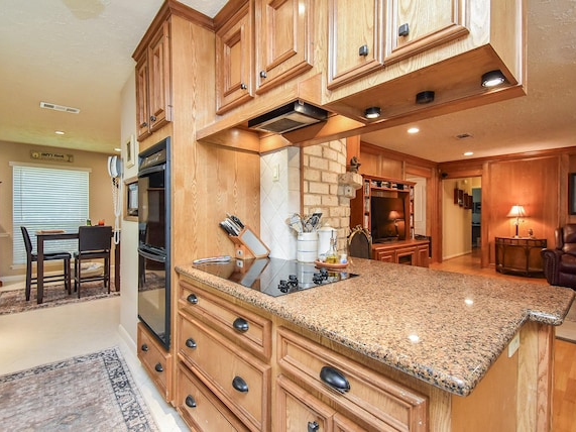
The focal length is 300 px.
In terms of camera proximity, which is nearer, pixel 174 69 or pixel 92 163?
pixel 174 69

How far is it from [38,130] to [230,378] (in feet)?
16.7

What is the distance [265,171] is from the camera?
6.88 ft

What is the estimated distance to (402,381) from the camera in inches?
26.7

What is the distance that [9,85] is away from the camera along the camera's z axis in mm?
2848

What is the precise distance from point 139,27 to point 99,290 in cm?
411

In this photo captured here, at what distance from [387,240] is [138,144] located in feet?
11.9

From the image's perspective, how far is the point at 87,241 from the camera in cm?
431

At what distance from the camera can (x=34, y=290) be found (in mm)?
4703

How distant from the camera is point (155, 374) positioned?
1.96 meters

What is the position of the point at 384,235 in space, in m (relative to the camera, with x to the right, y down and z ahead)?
(1.47, 0.30, 4.53)

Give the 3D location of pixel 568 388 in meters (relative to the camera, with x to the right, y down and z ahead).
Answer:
(1.95, 1.20, 2.07)

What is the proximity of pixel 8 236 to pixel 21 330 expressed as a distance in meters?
3.18

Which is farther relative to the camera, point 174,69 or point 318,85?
point 174,69

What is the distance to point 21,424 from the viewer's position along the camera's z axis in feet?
5.62

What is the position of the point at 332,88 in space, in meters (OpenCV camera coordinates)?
(0.17, -0.49, 1.14)

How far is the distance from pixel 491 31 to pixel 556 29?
1897mm

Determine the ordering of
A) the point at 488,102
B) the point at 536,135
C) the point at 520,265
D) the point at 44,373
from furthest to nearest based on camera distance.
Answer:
the point at 520,265
the point at 536,135
the point at 44,373
the point at 488,102

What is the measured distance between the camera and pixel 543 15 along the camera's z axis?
1.82m

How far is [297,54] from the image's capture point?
1253mm

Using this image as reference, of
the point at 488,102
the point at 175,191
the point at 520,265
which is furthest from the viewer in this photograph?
the point at 520,265

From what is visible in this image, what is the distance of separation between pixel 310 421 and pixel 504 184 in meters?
7.23

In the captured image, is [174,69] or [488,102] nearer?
[488,102]
